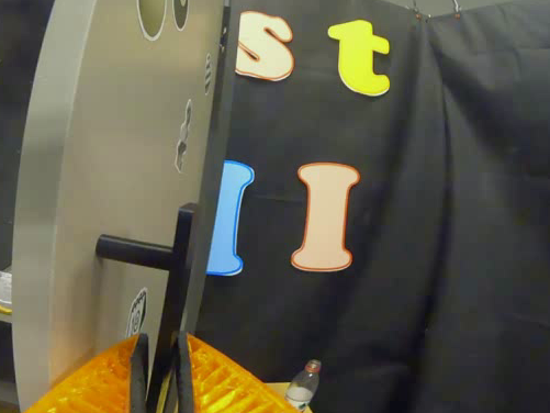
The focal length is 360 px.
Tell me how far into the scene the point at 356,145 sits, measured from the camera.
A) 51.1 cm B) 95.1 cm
B)
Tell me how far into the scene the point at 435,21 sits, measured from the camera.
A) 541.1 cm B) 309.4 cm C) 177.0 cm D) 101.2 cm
D)
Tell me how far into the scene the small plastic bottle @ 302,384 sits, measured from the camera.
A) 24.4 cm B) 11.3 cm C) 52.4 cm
C)
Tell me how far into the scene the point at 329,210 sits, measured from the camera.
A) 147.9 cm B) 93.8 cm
B)
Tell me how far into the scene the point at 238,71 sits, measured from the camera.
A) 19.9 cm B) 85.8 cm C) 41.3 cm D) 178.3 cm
B)
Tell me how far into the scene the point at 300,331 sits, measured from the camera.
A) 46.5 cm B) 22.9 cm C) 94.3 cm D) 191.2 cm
C)
